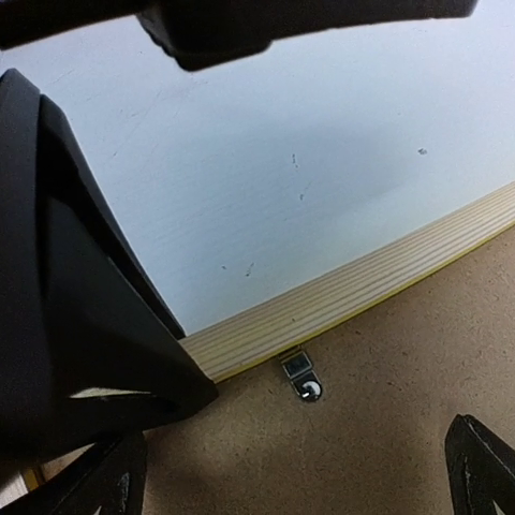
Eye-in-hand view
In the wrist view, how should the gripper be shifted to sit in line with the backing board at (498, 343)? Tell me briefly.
7.8 cm right and 0.4 cm up should do it.
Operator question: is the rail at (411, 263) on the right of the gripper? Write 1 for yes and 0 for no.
1
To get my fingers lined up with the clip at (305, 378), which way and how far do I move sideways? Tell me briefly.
Roughly 0.4 cm right for the clip at (305, 378).
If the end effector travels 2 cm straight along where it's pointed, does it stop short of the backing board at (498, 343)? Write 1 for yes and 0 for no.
1
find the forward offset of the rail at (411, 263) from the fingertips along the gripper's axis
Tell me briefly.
5.7 cm forward.
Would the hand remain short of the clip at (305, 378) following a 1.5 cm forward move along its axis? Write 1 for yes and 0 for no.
1
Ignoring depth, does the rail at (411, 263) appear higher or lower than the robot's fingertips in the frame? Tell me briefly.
The rail at (411, 263) is higher in the frame.
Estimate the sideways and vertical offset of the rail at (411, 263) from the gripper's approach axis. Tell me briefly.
You'd move 4.4 cm right and 2.7 cm up.
